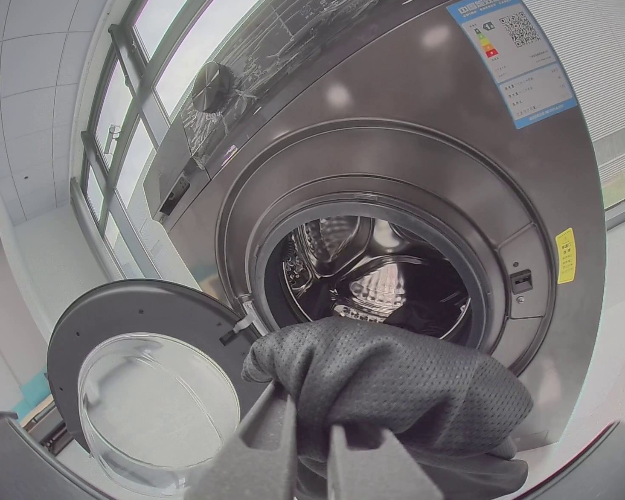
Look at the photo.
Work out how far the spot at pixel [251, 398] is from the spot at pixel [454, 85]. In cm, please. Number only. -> 49.5
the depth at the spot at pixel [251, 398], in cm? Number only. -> 34.3
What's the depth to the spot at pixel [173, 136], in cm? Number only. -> 26.7
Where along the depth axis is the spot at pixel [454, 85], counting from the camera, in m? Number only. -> 0.125
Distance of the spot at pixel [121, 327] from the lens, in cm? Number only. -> 26.8
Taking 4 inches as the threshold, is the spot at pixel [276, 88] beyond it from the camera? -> yes
